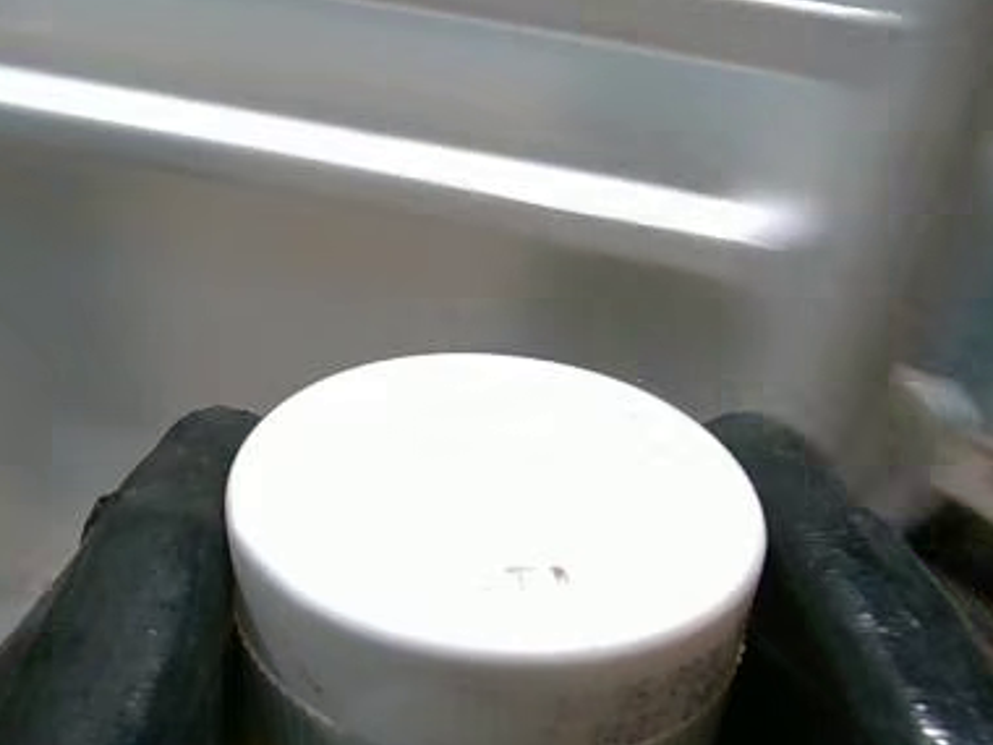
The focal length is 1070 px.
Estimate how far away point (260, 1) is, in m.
0.238
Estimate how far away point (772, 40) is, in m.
0.217
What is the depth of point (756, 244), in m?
0.236
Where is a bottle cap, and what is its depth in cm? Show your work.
Position in the image: (500, 555)
Edges: (241, 611), (746, 611)
Apparent size = 746 - 241 = 505 px
Physical size ~ 3.1 cm
Depth = focal length * physical size / apparent size = 1070 * 3.1 / 505 = 6.6 cm
